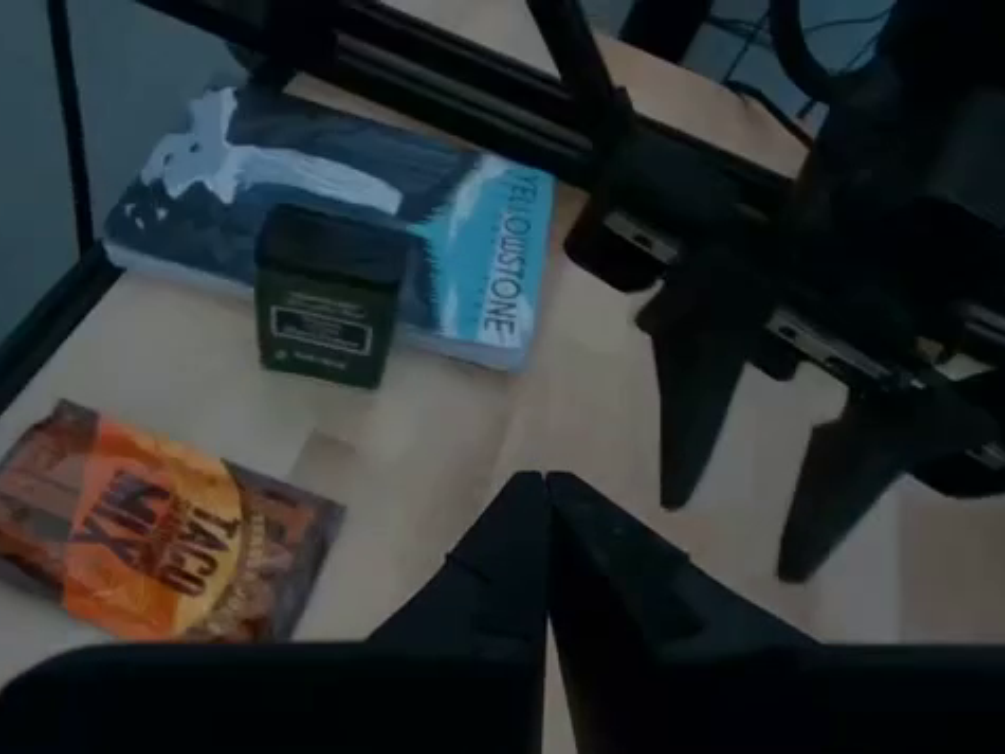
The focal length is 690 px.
If the robot picked up the dark green box @ 331,257, it would carry it to the packet @ 166,541 by moving it to the left in the frame.
In image terms, the vertical direction the packet @ 166,541 must move to reach the dark green box @ 331,257 is up.
